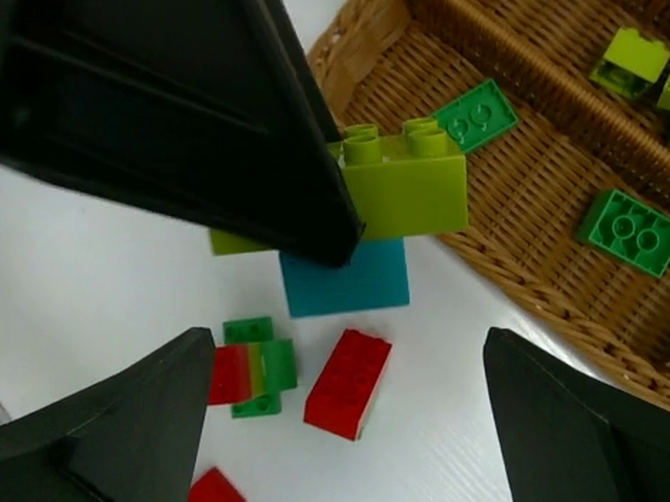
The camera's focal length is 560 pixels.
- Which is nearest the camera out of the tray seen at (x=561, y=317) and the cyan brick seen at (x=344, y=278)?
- Going with the cyan brick.
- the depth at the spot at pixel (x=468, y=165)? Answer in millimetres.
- Roughly 354 millimetres.
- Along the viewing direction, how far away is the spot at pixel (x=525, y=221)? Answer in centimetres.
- 33.7 centimetres from the camera.
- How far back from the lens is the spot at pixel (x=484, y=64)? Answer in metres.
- It's roughly 0.342 metres from the lens.
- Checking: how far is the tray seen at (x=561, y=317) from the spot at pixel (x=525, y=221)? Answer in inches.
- Best guess: 3.0 inches.
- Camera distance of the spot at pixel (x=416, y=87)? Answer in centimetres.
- The spot at pixel (x=416, y=87) sits about 35.9 centimetres away.
